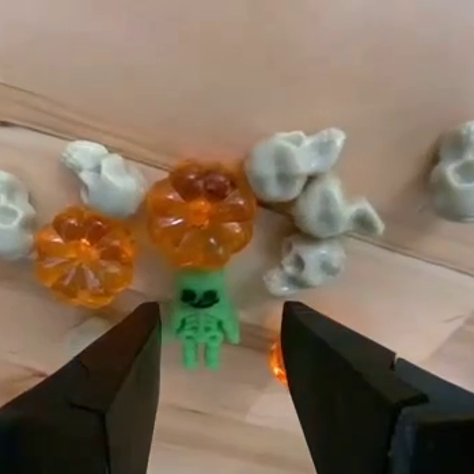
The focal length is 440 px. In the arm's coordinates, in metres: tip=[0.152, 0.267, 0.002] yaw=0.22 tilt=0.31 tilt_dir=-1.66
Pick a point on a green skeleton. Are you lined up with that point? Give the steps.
Green skeleton: at (203, 311)
Where the gripper would land: (228, 318)
Error right in the image ≈ -0.006 m
Error up in the image ≈ 0.003 m
Image right, in the arm's axes = (cos(yaw), sin(yaw)) = (cos(0.22), sin(0.22)) = (0.976, 0.218)
Image up, in the arm's axes = (-sin(yaw), cos(yaw)) = (-0.218, 0.976)
Move = error right × image right + error up × image up = -0.006 × (0.976, 0.218) + 0.003 × (-0.218, 0.976) = (-0.007, 0.002) m
Goal = tip + move = (0.152, 0.267) + (-0.007, 0.002) = (0.145, 0.269) m
Length of the move = √((-0.007)² + 0.002²) = 0.007 m
Lined up (within 0.02 m)? 0.007 < 0.02, so yes
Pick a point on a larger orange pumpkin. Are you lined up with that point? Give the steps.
Larger orange pumpkin: at (200, 203)
Where the gripper would land: (228, 318)
Error right in the image ≈ -0.008 m
Error up in the image ≈ 0.034 m
Image right, in the arm's axes = (cos(yaw), sin(yaw)) = (cos(0.22), sin(0.22)) = (0.976, 0.218)
Image up, in the arm's axes = (-sin(yaw), cos(yaw)) = (-0.218, 0.976)
Move = error right × image right + error up × image up = -0.008 × (0.976, 0.218) + 0.034 × (-0.218, 0.976) = (-0.015, 0.031) m
Goal = tip + move = (0.152, 0.267) + (-0.015, 0.031) = (0.137, 0.298) m
Length of the move = √((-0.015)² + 0.031²) = 0.034 m
Lined up (within 0.02 m)? 0.034 ≥ 0.02, so no
